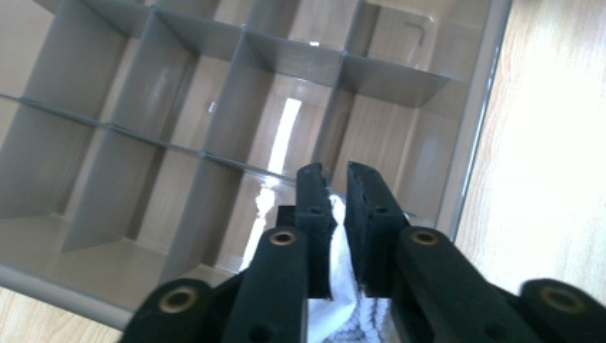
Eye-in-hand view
1. What depth does the camera see the spot at (420, 179) at? Report lengths in mm. A rough figure will do.
163 mm.
2. How far is the small L-shaped metal key at (420, 40) from where the picture was taken? Report lengths in mm. A rough figure will do.
213 mm.
3. Need depth of the spot at (77, 146) from the camera. Report lengths in mm. A rough figure will do.
224 mm.
4. Determine whether the spot at (558, 226) is located at a distance greater than 100 mm from the camera.
Yep.
5. How far is the spot at (250, 36) from where the picture was taken? Report lengths in mm. A rough figure will do.
177 mm.
6. Of the spot at (275, 147) and the spot at (470, 300), which lies nearer to the camera?
The spot at (470, 300).
7. I'd like the distance from the camera to the spot at (40, 205). Report lengths in mm. A rough figure will do.
210 mm.
